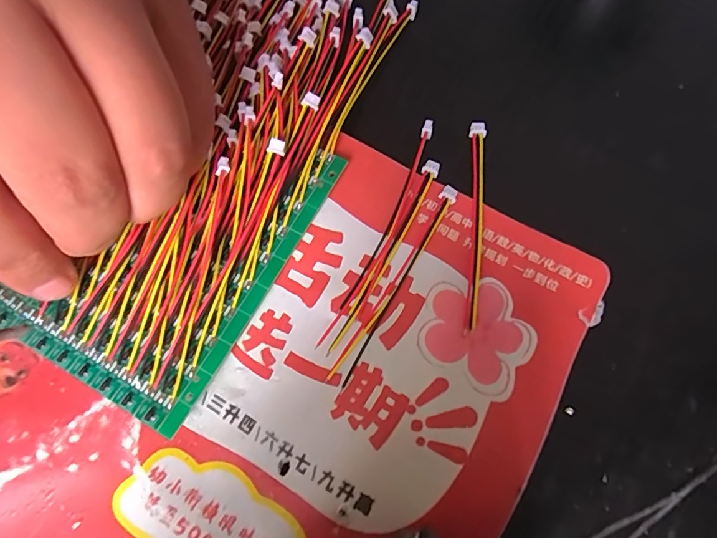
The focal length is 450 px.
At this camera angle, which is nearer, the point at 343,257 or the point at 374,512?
the point at 374,512

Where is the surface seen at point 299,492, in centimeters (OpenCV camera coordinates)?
(-1.6, 6.2, 12.3)

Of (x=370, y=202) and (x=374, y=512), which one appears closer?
(x=374, y=512)

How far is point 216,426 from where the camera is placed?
0.133m

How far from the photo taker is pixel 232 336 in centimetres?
13.5

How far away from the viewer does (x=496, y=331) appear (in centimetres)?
13.4

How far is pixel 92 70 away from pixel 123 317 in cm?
7.3

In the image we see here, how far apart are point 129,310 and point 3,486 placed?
5.7cm

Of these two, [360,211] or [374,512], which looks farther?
[360,211]

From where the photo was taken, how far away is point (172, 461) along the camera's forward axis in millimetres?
130

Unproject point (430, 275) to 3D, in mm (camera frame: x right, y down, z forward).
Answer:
(23, 2, 142)

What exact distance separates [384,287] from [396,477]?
0.055 metres

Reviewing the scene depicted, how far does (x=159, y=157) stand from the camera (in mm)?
108

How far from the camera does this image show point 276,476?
0.126 meters

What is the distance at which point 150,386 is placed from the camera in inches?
5.17

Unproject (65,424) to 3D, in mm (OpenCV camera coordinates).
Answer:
(-86, 46, 134)

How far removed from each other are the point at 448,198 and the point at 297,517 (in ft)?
0.344

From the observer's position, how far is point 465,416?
0.123 meters

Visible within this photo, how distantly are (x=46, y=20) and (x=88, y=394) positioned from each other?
0.100 metres

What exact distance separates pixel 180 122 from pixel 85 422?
3.63 inches

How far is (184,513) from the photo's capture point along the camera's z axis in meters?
0.125
